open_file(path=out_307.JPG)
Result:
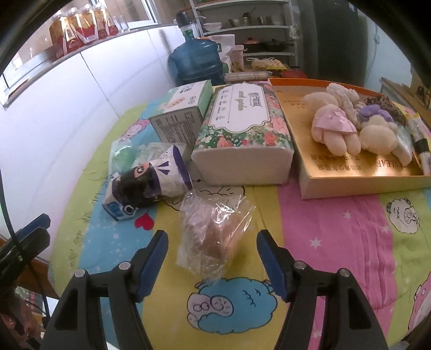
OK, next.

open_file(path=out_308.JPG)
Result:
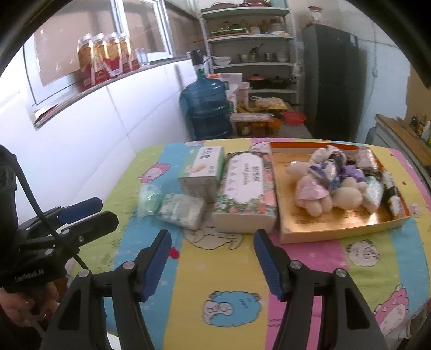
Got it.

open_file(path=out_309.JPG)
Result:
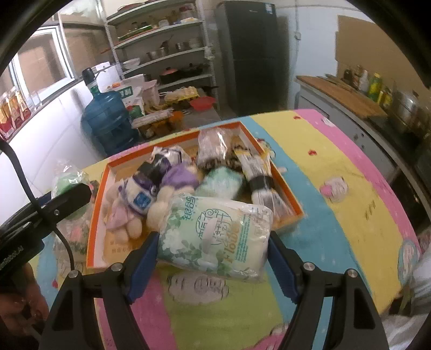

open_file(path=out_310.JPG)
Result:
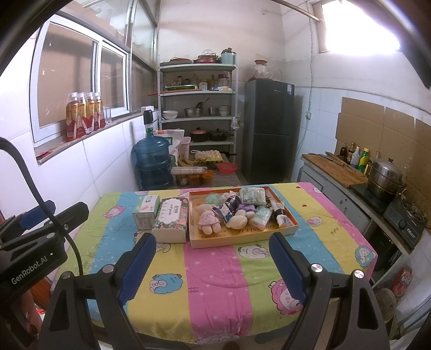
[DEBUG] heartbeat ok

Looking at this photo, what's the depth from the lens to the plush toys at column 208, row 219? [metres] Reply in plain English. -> Around 0.434 m.
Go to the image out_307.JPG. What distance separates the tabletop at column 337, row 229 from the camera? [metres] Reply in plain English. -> Estimated at 0.117 m.
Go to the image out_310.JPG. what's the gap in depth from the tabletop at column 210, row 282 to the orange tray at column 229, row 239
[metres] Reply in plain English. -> The orange tray at column 229, row 239 is farther by 0.084 m.
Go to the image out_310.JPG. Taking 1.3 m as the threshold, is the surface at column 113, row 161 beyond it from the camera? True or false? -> False.
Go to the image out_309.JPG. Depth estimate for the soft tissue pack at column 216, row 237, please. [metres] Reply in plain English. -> That's 0.103 m.
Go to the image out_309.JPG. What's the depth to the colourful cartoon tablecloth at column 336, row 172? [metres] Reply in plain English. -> 0.238 m, roughly.
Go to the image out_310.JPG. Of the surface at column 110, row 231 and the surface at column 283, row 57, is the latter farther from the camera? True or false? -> True.
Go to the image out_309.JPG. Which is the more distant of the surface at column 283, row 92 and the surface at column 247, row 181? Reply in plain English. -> The surface at column 283, row 92 is the farther one.
